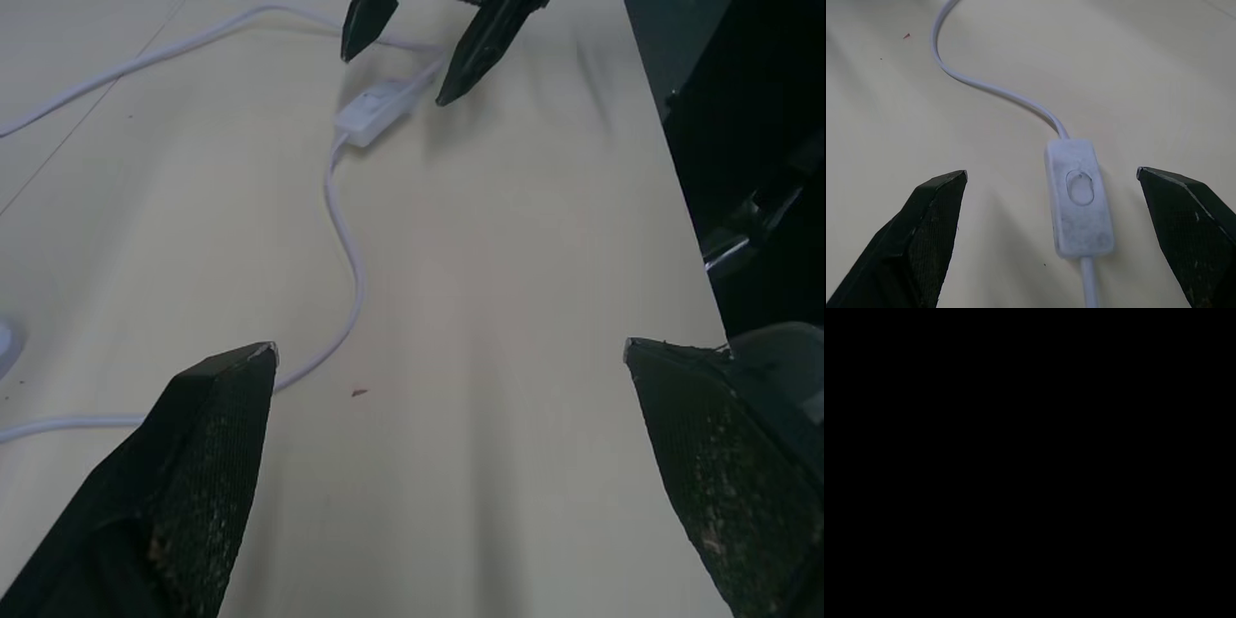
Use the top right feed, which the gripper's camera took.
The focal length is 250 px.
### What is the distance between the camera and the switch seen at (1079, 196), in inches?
Approximately 4.4in.

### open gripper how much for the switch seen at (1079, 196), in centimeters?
Approximately 1.2cm.

